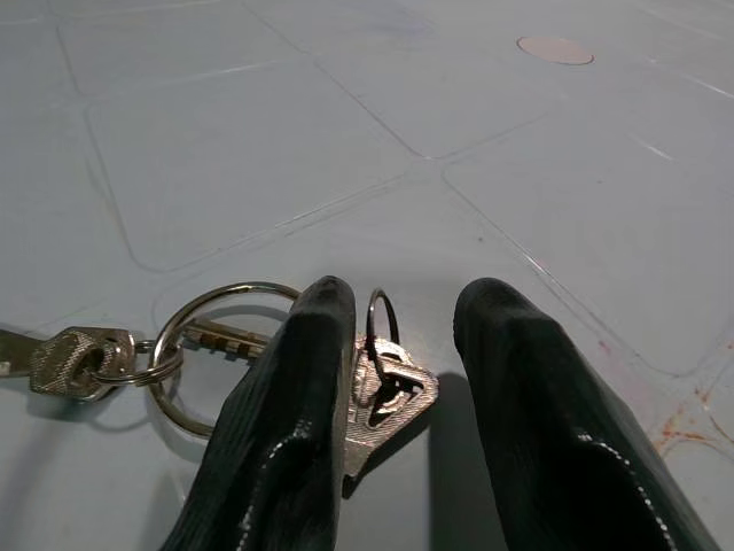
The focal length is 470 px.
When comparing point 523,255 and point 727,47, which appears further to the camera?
point 727,47

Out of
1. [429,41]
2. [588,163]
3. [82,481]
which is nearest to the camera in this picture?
[82,481]

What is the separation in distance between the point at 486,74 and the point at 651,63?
0.372 feet

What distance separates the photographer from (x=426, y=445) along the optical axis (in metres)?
0.097

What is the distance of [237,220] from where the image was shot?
5.64 inches

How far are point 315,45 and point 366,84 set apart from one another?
0.052 meters

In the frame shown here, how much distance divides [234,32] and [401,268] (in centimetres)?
19.6

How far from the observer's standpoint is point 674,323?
129 mm

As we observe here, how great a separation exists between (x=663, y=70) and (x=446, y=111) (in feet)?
0.514

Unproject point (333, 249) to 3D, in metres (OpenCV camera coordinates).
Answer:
(-0.010, -0.007, 0.137)

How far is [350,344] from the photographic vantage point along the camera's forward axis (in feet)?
0.318

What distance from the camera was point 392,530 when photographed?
8.5cm

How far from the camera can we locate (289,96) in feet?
0.671

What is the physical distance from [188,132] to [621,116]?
0.195 metres

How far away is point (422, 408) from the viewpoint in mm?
102

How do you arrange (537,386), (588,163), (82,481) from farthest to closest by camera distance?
1. (588,163)
2. (82,481)
3. (537,386)

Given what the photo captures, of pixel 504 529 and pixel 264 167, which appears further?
pixel 264 167

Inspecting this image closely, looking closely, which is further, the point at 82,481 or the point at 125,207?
the point at 125,207

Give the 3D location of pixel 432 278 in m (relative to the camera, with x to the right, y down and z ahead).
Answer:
(0.019, 0.002, 0.132)

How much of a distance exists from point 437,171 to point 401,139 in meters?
0.025

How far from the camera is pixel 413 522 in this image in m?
0.086

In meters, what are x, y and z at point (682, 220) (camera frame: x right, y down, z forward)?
(0.113, -0.018, 0.163)

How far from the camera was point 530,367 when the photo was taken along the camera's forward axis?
68 mm
